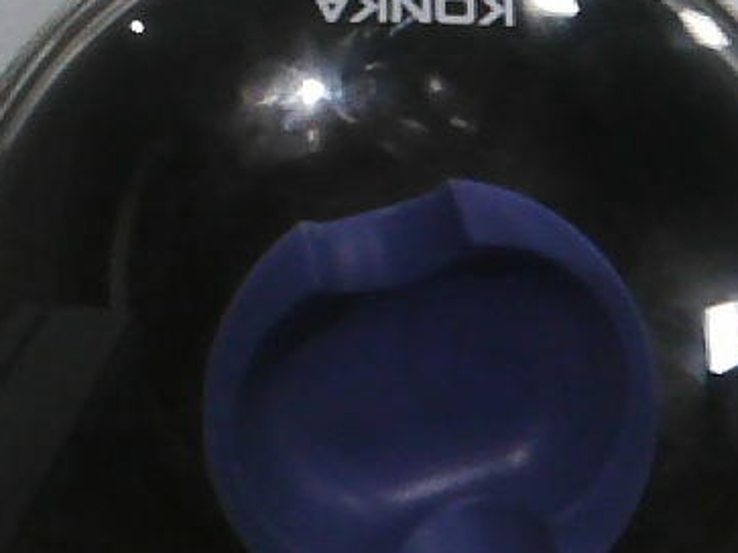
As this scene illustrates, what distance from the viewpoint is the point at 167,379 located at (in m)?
0.179

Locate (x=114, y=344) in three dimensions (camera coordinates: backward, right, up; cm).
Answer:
(-10.2, -2.5, -0.6)

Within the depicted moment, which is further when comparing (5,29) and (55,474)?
(5,29)

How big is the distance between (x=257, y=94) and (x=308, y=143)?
0.013 metres

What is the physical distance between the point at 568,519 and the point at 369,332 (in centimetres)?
3.7

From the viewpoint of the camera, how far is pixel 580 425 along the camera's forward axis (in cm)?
13.8

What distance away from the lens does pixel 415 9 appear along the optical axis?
0.563 ft

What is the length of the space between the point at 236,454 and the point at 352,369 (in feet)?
0.060

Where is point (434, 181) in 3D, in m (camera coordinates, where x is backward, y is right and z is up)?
(-0.172, 0.011, 0.016)

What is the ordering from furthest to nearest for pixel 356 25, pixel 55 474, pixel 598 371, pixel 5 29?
pixel 5 29, pixel 356 25, pixel 598 371, pixel 55 474

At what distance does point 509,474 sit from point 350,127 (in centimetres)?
6.6

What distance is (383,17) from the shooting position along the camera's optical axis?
172 millimetres

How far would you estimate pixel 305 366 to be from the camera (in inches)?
5.43

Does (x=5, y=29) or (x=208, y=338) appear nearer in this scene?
(x=208, y=338)

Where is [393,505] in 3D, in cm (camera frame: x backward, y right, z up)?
(-13.9, 0.3, -3.0)

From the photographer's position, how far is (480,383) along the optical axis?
0.138 meters

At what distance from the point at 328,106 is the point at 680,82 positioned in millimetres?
63

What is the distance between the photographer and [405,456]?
0.139 metres

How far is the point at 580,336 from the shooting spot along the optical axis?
136mm

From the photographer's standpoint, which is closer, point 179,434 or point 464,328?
point 464,328

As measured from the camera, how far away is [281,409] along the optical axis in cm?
13.8

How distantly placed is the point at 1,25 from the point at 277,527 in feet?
0.599

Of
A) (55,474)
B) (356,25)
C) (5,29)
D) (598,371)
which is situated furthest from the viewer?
(5,29)
